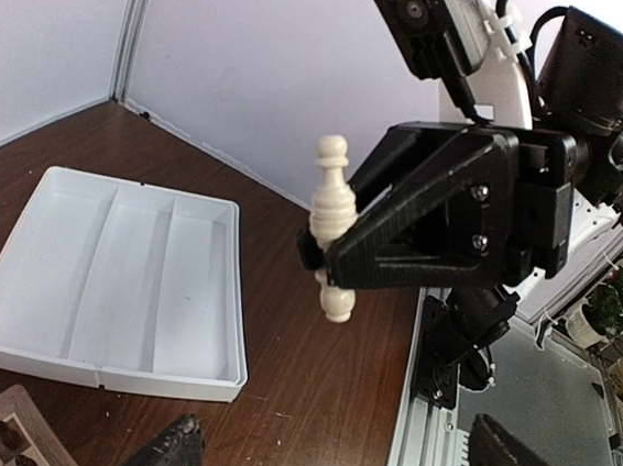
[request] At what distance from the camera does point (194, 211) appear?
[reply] I'd say 0.498 meters.
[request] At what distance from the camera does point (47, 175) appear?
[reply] I'd say 0.398 meters.
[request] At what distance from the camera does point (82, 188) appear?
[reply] I'd say 0.435 meters.
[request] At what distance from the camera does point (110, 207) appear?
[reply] I'd say 0.434 meters.
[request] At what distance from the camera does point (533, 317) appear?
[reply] I'd say 0.658 meters.
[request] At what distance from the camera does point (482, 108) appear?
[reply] I'd say 0.153 meters.
